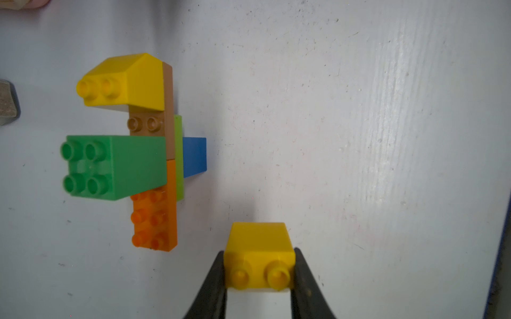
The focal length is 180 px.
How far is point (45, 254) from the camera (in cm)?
25.4
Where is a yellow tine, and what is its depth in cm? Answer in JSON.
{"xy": [139, 80], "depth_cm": 10.3}
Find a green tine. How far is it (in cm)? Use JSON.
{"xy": [132, 165], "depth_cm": 10.2}
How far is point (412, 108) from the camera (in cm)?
13.8
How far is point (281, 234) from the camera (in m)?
0.092
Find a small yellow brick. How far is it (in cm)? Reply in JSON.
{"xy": [260, 249], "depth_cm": 8.0}
